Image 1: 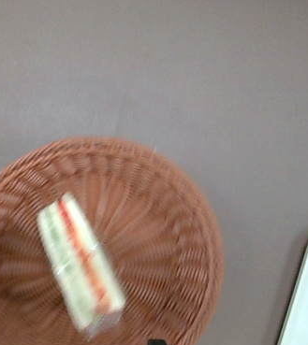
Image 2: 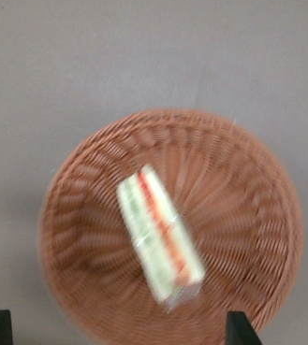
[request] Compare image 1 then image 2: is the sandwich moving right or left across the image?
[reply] Right
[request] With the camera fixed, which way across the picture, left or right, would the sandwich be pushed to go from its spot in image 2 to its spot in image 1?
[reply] Left
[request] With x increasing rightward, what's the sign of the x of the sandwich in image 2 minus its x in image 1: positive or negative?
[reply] Positive
